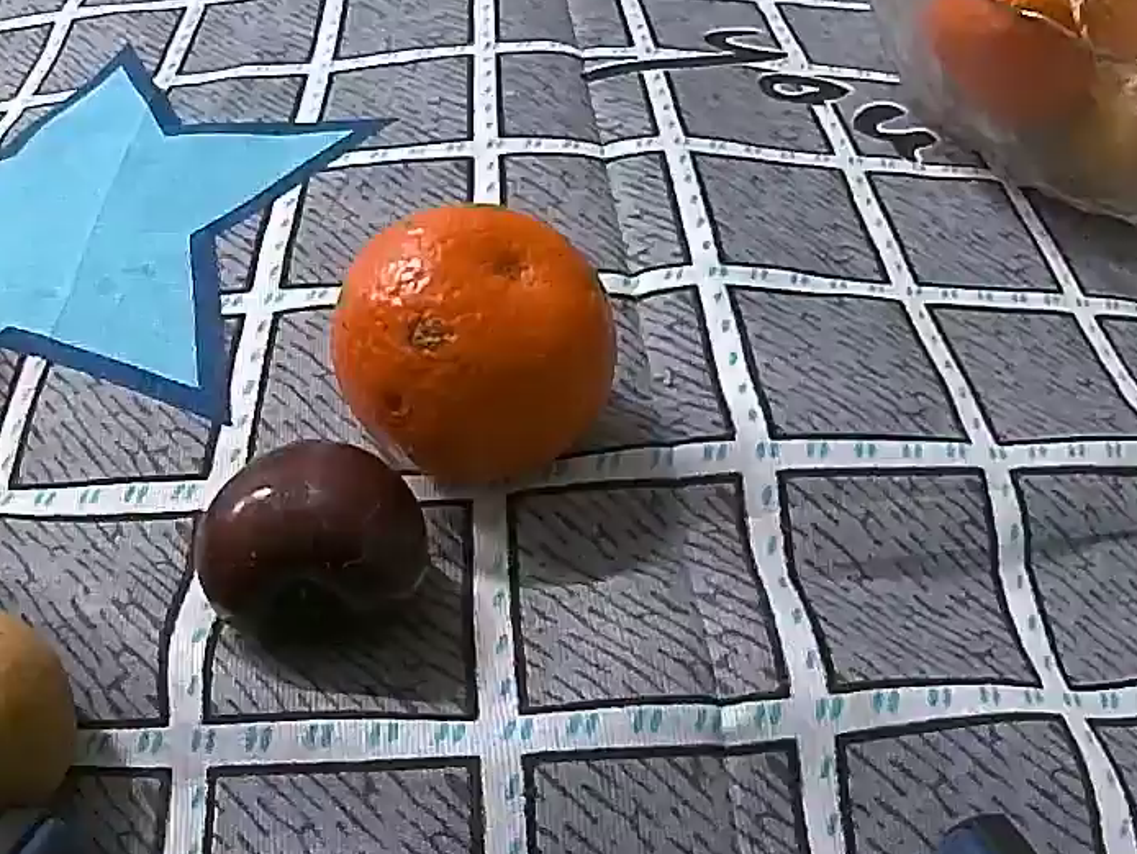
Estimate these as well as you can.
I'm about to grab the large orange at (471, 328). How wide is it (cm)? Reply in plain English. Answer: 3.7 cm, roughly.
